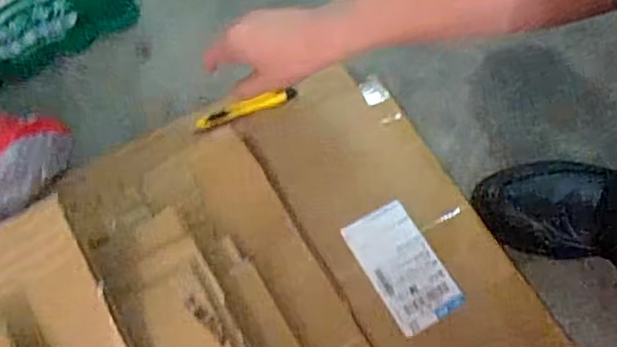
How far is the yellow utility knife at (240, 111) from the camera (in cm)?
71.6
